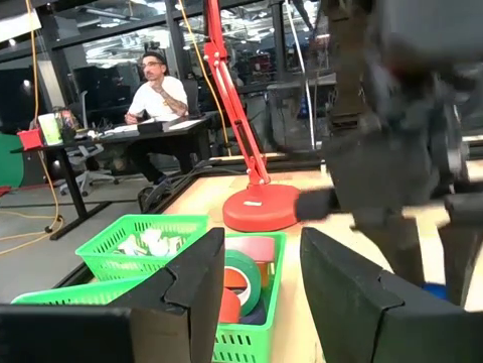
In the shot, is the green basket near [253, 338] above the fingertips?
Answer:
No.
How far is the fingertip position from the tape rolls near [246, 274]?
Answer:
216mm.
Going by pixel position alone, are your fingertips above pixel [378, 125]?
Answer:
No.
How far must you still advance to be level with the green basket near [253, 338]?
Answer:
109mm.
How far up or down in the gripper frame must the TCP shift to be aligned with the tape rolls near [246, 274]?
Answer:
134mm down.
